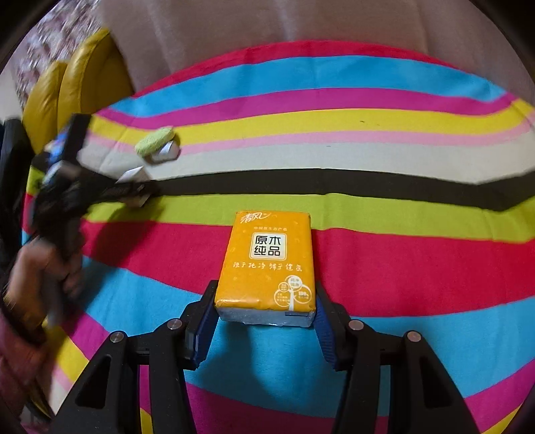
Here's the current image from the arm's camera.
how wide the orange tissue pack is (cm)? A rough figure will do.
5
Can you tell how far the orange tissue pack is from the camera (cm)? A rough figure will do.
11
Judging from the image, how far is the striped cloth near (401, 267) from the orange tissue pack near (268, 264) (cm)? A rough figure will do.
9
